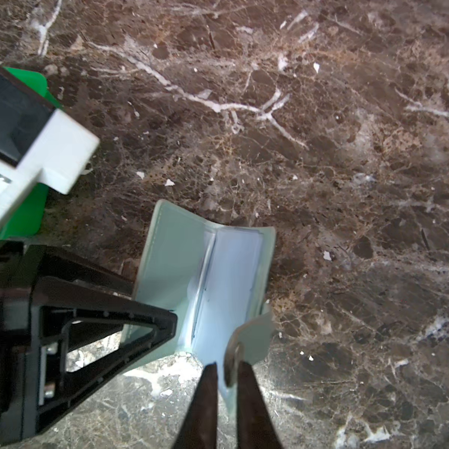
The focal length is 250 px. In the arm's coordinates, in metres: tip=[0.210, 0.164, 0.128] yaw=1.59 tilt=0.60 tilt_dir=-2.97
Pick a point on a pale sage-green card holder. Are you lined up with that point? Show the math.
Pale sage-green card holder: at (211, 272)
Going straight down, the gripper lands at: (237, 316)
Gap right in the picture ≈ -0.018 m
Gap up in the picture ≈ 0.034 m
Picture right, in the arm's axes = (cos(yaw), sin(yaw)) = (cos(1.59), sin(1.59)) = (-0.019, 1.000)
Picture up, in the arm's axes = (-sin(yaw), cos(yaw)) = (-1.000, -0.019)
Move = gap right · picture right + gap up · picture up = -0.018 · (-0.019, 1.000) + 0.034 · (-1.000, -0.019) = (-0.034, -0.019) m
New position = tip + move = (0.210, 0.164) + (-0.034, -0.019) = (0.176, 0.145) m
Length of the move = √((-0.034)² + (-0.019)²) = 0.039 m
Lined up (within 0.02 m)? 0.039 ≥ 0.02, so no
